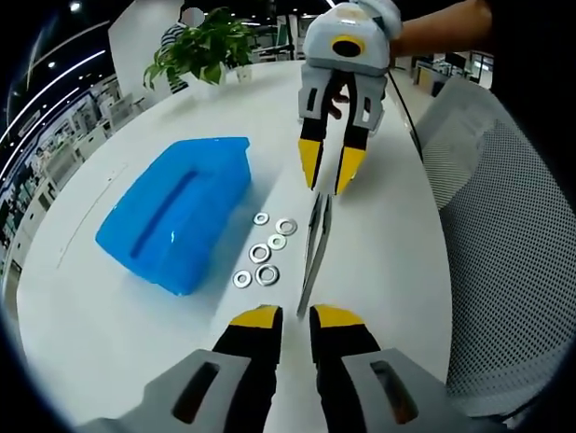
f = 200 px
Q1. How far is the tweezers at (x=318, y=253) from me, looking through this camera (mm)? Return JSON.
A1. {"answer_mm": 161}

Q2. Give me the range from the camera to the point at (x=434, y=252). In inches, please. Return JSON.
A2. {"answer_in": 5.7}

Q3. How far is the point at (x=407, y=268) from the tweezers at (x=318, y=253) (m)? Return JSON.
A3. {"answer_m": 0.080}

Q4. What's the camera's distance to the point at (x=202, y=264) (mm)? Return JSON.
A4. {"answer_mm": 159}

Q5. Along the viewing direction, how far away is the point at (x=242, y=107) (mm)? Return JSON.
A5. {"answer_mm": 429}

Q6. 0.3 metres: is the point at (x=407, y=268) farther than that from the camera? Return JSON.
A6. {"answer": false}

